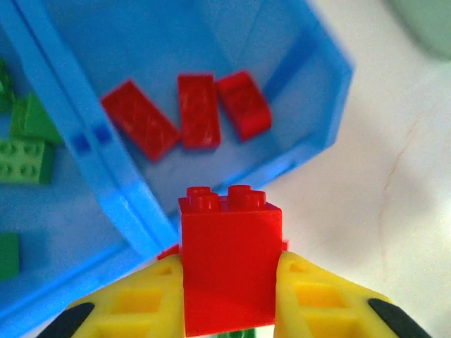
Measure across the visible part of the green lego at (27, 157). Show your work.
Physical span ~ 3.2 cm
Edges: (27, 140), (27, 183)
Apparent span = 183 - 140 = 43 px
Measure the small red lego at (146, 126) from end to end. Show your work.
Physical span ~ 6.5 cm
Edges: (113, 91), (169, 150)
Apparent span = sqrt((169 - 113)**2 + (150 - 91)**2) = 81 px
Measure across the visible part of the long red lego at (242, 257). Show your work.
Physical span ~ 3.0 cm
Edges: (183, 262), (279, 255)
Apparent span = sqrt((279 - 183)**2 + (262 - 255)**2) = 96 px
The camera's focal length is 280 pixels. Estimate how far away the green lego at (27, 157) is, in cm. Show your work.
Depth = focal length * physical span / apparent span = 280 * 3.2 / 43 = 20.8 cm
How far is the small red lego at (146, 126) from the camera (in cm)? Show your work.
Depth = focal length * physical span / apparent span = 280 * 6.5 / 81 = 22.5 cm
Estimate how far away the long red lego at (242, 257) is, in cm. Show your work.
Depth = focal length * physical span / apparent span = 280 * 3.0 / 96 = 8.8 cm
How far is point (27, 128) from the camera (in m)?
0.198
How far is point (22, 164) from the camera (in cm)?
20.3
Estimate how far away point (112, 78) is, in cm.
24.8
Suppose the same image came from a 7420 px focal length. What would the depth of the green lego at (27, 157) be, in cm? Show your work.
Depth = focal length * physical span / apparent span = 7420 * 3.2 / 43 = 552.2 cm
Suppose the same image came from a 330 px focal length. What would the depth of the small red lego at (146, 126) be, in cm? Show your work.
Depth = focal length * physical span / apparent span = 330 * 6.5 / 81 = 26.5 cm
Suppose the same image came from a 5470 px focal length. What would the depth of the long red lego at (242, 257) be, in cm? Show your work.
Depth = focal length * physical span / apparent span = 5470 * 3.0 / 96 = 170.9 cm
